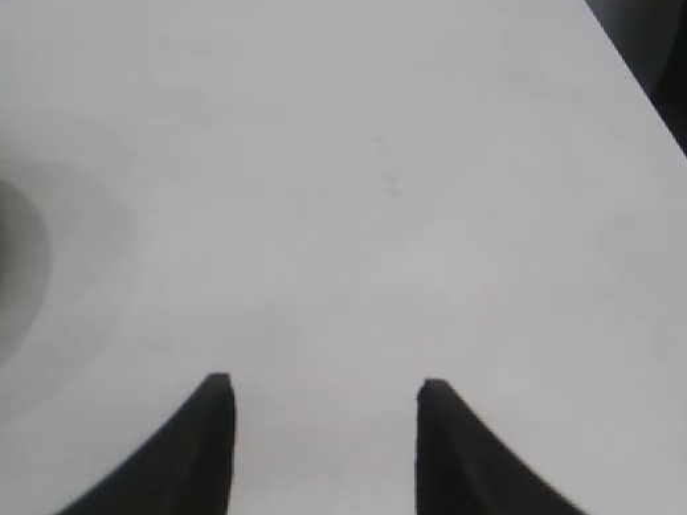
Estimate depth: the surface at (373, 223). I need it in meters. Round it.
0.43 meters

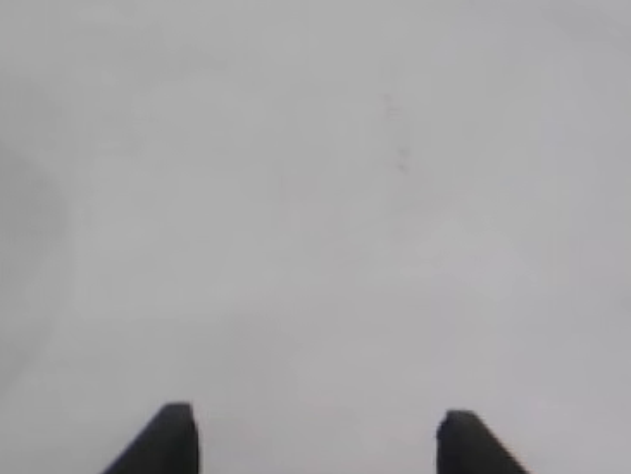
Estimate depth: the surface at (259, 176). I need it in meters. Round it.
0.45 meters

